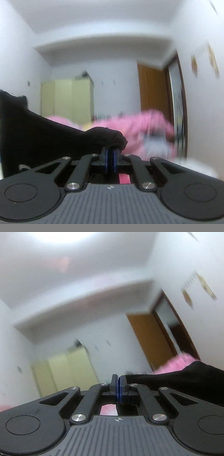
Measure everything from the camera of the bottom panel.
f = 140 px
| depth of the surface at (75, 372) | 220 centimeters |
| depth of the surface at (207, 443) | 3 centimeters |
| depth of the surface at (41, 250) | 123 centimeters |
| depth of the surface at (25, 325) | 200 centimeters |
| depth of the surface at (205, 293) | 134 centimeters |
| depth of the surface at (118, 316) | 294 centimeters |
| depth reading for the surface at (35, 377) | 210 centimeters |
